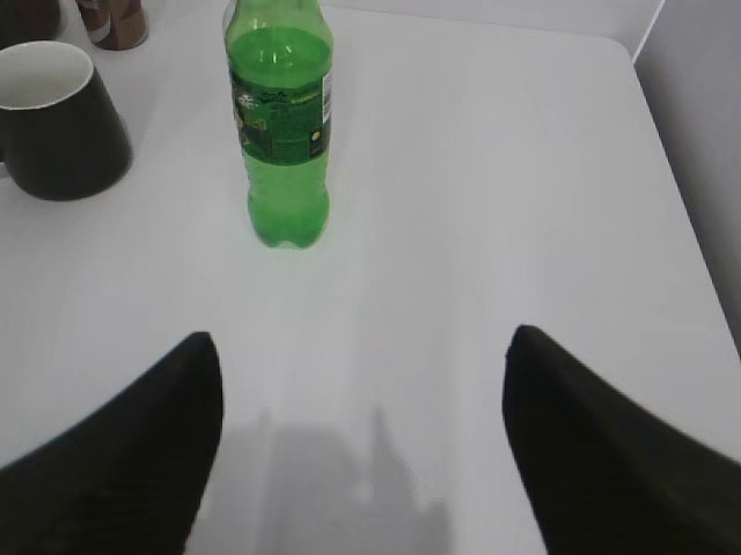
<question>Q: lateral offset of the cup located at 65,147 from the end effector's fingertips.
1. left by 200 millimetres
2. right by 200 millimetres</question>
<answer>1</answer>
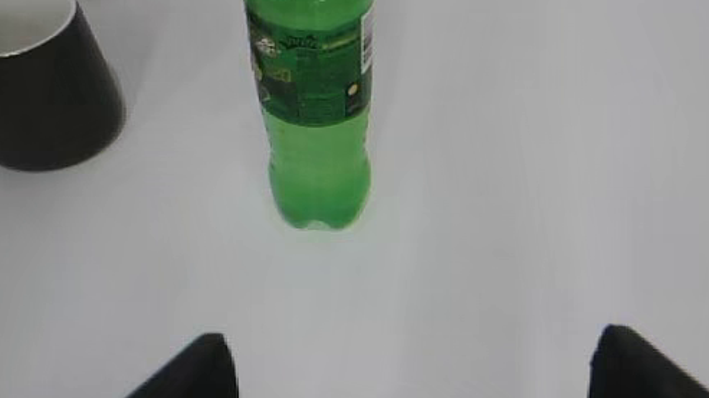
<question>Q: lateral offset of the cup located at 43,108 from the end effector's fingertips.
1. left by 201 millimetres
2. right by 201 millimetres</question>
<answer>1</answer>
